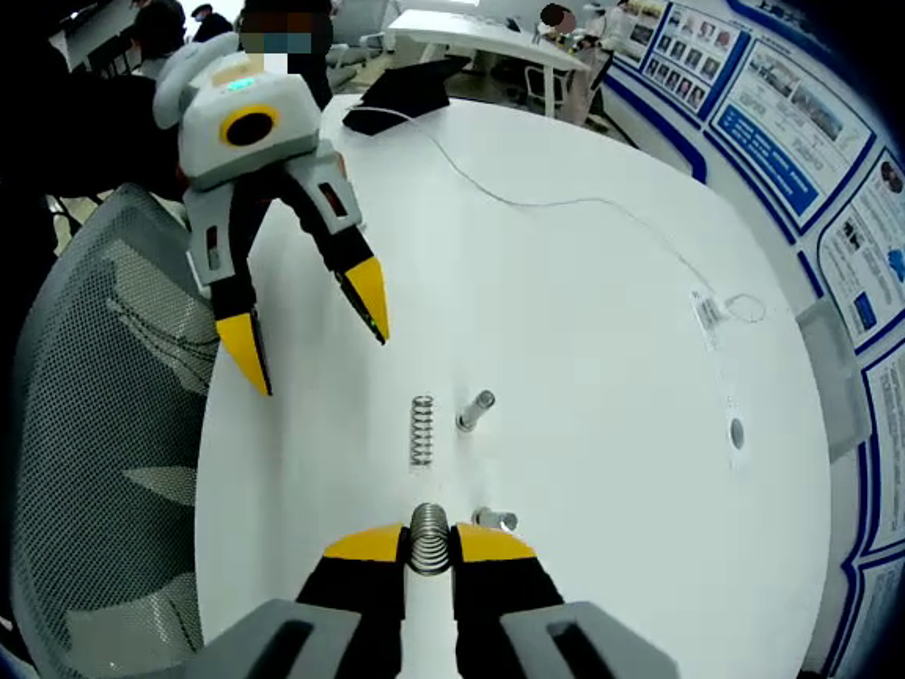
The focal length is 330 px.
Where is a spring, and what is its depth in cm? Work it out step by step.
Location: (421, 409)
Endpoints: (421, 396), (421, 466)
Span in the image = 466 − 396 = 70 px
Real span ≈ 5.3 cm
Distance from the camera = focal length × real span ÷ span in the image = 330 × 5.3 ÷ 70 = 25.0 cm
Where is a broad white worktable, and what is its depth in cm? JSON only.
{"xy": [530, 333], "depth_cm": 29.7}
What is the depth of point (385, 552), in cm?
8.1
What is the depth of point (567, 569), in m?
0.22
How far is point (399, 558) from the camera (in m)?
0.08
